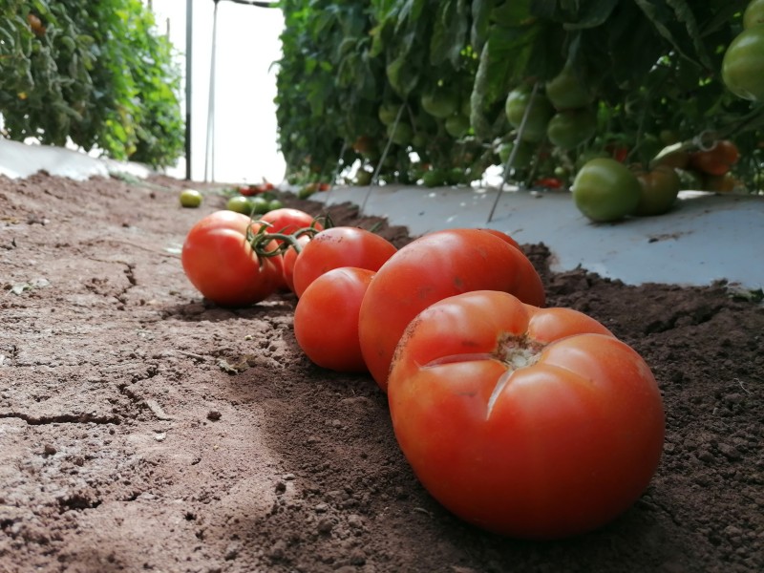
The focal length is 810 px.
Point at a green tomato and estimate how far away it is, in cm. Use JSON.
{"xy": [605, 190], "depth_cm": 87.0}
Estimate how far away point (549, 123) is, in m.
0.947
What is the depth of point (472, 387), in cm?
41.2
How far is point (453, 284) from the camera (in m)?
0.493
